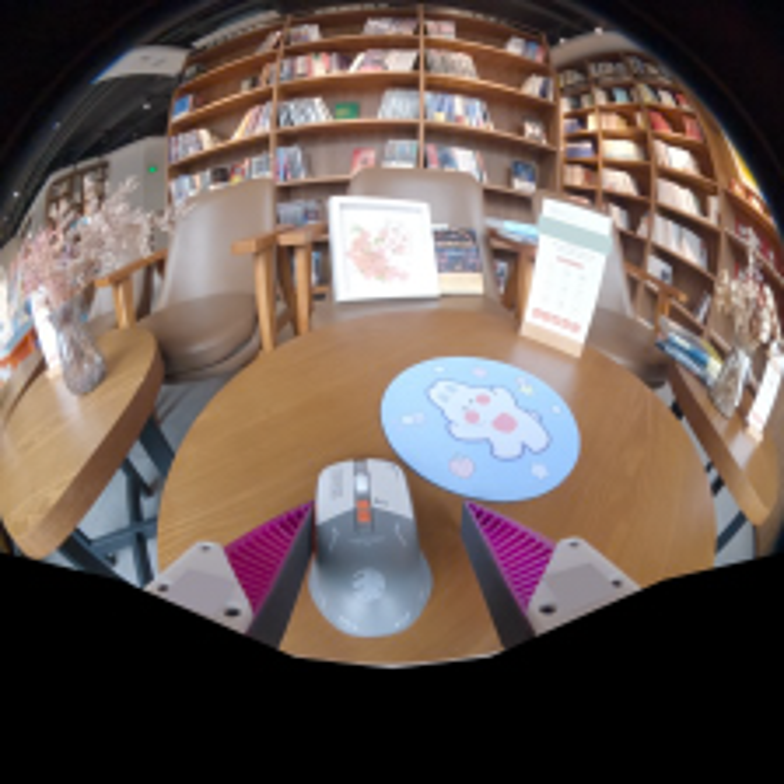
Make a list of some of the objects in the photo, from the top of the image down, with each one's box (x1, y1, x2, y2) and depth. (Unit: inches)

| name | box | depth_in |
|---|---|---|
| book | [350, 147, 374, 175] | 59.4 |
| book | [511, 161, 539, 196] | 57.0 |
| brown leather chair | [312, 168, 504, 326] | 33.1 |
| brown leather chair | [98, 178, 294, 382] | 29.2 |
| brown leather chair | [532, 189, 686, 388] | 29.5 |
| white picture frame | [329, 196, 441, 301] | 29.4 |
| white desk calendar | [522, 200, 612, 357] | 12.8 |
| book | [434, 224, 483, 294] | 32.6 |
| blue round mouse pad | [382, 357, 581, 500] | 10.8 |
| white desk calendar | [525, 536, 640, 634] | 2.7 |

